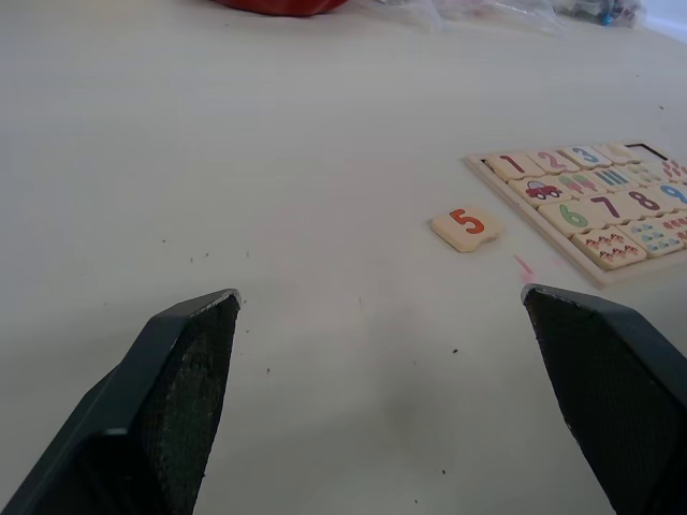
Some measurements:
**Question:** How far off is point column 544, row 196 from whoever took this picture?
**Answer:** About 26.7 centimeters.

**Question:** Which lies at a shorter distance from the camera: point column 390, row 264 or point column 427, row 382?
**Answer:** Point column 427, row 382.

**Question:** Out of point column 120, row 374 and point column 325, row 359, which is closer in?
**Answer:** Point column 120, row 374.

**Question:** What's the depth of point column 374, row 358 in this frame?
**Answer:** About 16.4 centimeters.

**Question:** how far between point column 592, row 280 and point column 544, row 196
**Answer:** About 6.9 centimeters.

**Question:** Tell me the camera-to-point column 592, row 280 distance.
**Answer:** About 22.1 centimeters.

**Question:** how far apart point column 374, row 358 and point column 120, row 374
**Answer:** About 11.4 centimeters.

